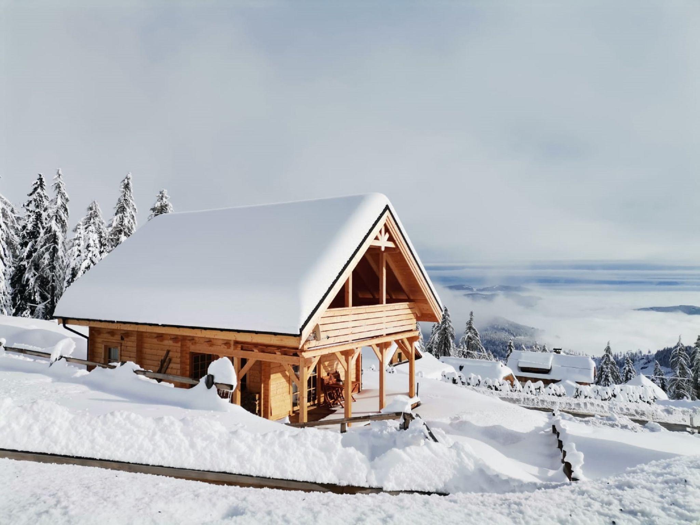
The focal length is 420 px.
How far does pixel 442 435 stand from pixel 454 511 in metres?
5.09

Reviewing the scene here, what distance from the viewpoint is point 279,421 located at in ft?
42.9

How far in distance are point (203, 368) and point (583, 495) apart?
472 inches

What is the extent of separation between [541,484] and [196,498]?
5.61 metres

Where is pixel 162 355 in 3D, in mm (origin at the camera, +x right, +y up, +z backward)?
(-6180, -3070, -13680)

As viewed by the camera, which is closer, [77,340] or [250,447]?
[250,447]

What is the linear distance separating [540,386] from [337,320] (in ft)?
62.5

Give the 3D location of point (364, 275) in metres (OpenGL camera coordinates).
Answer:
(0.59, -0.55, -17.22)

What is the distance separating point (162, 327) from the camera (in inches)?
492

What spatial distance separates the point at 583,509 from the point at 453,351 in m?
49.6

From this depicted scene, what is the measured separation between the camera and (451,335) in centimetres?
5334

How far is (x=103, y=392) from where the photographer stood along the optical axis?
32.2 feet

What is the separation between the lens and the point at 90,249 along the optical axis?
109ft

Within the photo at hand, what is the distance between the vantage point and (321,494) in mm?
5609

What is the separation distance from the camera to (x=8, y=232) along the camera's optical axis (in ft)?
111

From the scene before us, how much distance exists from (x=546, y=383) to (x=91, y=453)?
53.7 meters

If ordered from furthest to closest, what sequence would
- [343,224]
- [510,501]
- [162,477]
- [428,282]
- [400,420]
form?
[428,282] → [343,224] → [400,420] → [162,477] → [510,501]

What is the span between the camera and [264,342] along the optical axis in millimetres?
10711

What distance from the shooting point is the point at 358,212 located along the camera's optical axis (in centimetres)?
1317

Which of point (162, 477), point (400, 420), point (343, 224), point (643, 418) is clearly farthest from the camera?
point (643, 418)

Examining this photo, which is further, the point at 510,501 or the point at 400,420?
the point at 400,420

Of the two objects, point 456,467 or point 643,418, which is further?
point 643,418

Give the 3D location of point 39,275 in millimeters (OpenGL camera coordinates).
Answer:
(-25445, -1049, -33969)
